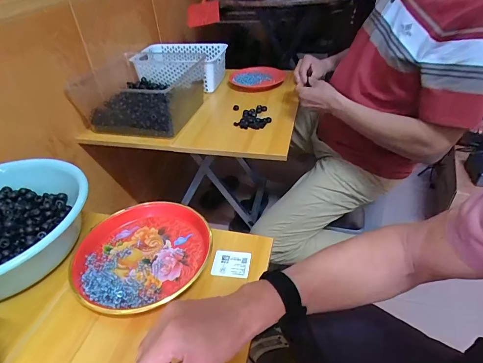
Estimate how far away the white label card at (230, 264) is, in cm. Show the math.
Opposite edges: (213, 262), (249, 266)
True size ≈ 6.0 cm
Size in pixels = sqrt((249 - 213)^2 + (266 - 262)^2) = 36 px
Focal length ≈ 310 px
Distance from the camera = focal length * true size / size in pixels = 310 * 6.0 / 36 = 51.7 cm
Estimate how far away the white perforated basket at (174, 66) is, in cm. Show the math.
Opposite edges: (129, 59), (225, 65)
True size ≈ 33.4 cm
Size in pixels = sqrt((225 - 129)^2 + (65 - 59)^2) = 96 px
Distance from the camera = focal length * true size / size in pixels = 310 * 33.4 / 96 = 107.9 cm
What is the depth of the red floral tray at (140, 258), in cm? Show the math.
Opposite edges: (73, 258), (208, 258)
True size ≈ 22.2 cm
Size in pixels = 208 - 73 = 135 px
Distance from the camera = focal length * true size / size in pixels = 310 * 22.2 / 135 = 51.0 cm
